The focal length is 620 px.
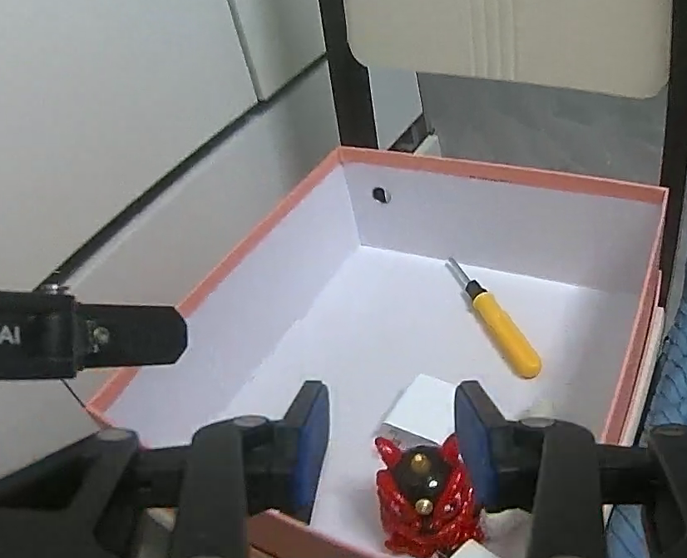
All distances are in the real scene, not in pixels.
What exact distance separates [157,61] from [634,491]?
57.2cm

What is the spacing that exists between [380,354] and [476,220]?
147 mm

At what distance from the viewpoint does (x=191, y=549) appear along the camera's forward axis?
0.064 m

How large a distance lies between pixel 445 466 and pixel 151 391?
0.732 feet

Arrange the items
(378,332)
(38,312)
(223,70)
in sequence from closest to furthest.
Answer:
1. (38,312)
2. (378,332)
3. (223,70)

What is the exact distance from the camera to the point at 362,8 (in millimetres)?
529

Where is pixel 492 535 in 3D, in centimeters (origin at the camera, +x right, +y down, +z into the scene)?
(9.2, 16.2, 35.8)

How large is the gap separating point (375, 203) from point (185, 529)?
0.543 m

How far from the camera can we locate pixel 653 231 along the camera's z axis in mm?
447

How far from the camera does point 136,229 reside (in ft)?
1.927

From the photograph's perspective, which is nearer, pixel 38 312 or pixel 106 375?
pixel 38 312

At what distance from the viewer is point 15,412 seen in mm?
503

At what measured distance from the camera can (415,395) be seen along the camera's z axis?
444 millimetres

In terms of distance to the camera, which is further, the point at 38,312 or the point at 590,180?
the point at 590,180

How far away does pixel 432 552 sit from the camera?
13.84 inches

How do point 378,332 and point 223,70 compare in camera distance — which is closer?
point 378,332

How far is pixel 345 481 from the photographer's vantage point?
0.436 meters

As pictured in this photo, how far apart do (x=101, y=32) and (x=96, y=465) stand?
0.511m

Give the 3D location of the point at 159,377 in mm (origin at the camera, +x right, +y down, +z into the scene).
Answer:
(-137, 73, 440)

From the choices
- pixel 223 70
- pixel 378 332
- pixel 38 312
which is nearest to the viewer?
pixel 38 312

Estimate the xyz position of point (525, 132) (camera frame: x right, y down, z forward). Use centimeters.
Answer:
(48.3, -39.1, 156.8)

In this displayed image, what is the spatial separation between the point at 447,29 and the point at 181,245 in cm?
35.0

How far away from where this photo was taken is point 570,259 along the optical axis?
20.22 inches
